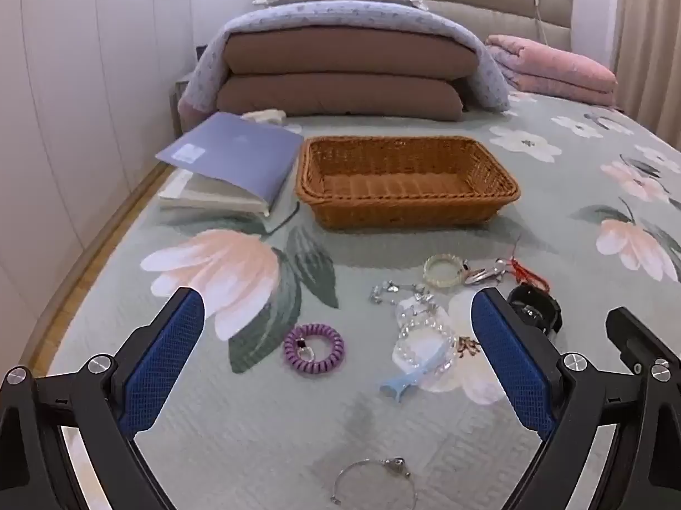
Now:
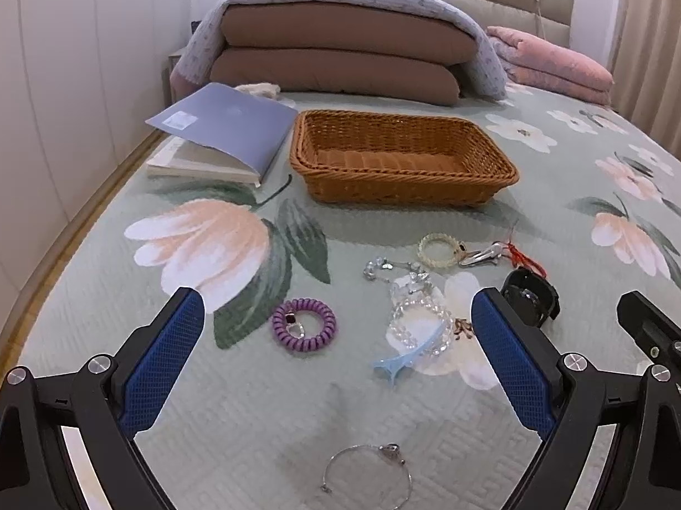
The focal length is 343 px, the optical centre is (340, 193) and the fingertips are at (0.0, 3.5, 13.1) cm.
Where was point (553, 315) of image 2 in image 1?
[556, 329]
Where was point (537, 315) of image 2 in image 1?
[538, 330]
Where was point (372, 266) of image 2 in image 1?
[378, 290]
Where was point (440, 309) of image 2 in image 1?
[444, 328]
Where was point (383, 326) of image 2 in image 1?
[389, 347]
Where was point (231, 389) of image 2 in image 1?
[246, 410]
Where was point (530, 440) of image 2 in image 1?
[532, 449]
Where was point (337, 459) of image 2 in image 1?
[346, 472]
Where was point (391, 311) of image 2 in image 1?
[396, 332]
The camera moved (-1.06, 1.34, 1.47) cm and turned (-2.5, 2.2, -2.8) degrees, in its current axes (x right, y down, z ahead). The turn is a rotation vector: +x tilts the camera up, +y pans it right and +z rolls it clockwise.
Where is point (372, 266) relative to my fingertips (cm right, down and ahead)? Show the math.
Same point in image 1: (378, 290)
Lens distortion: small
Without the rotation = (378, 290) rotated by (2.5, -2.2, 2.8) degrees = (360, 275)
Disparity in x = 360 − 372 = -12 px
Pixels from centre = 360 − 340 = 20 px
Depth = (focal length × move right − pixels from centre × move ahead) / disparity = (343 × (-1.06) − 20 × 1.47) / (-12) = (-363.58 − 29.4) / (-12) = -392.98 / (-12) = 32.7 cm
Right of the camera = (x − centre x) × depth / focal length = (372 − 340) × 32.7 / 343 = 3.1 cm
Down from the camera = (y − centre y) × depth / focal length = (266 − 193) × 32.7 / 343 = 7.0 cm
Offset = (right, down, depth) − fingertips = (3.1, 7.0, 32.7) − (0.0, 3.5, 13.1) = (3.1, 3.5, 19.6) cm
Would the fingertips close on that exact spot? no
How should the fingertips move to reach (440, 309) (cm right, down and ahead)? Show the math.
Same point in image 1: (444, 328)
Lens distortion: too large to triangulate
Depth ≈ 29.6 cm
Right of the camera ≈ 9.3 cm
Down from the camera ≈ 10.8 cm
Offset = (right, down, depth) − fingertips = (9.3, 10.8, 29.6) − (0.0, 3.5, 13.1) = (9.3, 7.3, 16.5) cm
Would the fingertips close on that exact spot? no
